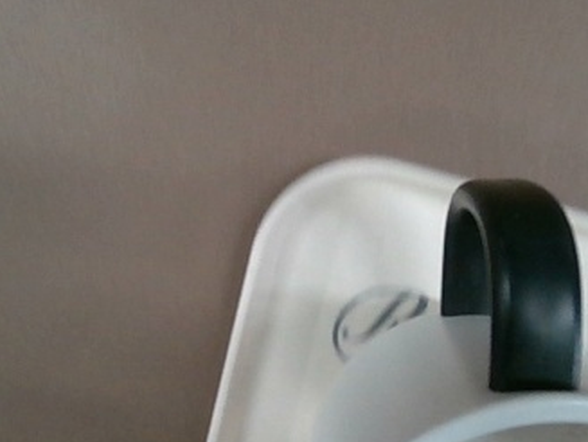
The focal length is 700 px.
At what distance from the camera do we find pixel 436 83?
209 mm

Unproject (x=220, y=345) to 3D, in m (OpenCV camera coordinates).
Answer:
(-0.023, 0.039, 0.214)

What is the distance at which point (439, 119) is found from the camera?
0.209 meters

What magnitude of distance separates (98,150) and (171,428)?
0.286ft

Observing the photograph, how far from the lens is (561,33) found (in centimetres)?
20.7

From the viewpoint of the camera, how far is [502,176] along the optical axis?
0.209 meters

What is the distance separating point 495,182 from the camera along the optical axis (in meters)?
0.129

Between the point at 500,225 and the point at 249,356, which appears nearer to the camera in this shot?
the point at 500,225

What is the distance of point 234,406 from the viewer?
0.683 ft

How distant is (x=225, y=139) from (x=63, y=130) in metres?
0.047

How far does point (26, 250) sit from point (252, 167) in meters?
0.072

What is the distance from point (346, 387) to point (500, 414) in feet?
0.169

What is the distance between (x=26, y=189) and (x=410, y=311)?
0.392 ft

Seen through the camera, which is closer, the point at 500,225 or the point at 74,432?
the point at 500,225

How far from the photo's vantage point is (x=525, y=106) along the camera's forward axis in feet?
0.684

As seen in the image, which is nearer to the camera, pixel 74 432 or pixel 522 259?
pixel 522 259

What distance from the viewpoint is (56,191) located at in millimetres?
214

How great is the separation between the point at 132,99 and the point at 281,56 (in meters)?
0.045

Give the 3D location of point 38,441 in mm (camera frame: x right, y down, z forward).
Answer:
(-80, 69, 217)

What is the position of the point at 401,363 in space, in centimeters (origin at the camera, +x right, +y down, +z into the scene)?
(2.2, 2.9, 13.9)

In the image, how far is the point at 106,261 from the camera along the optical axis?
0.214m
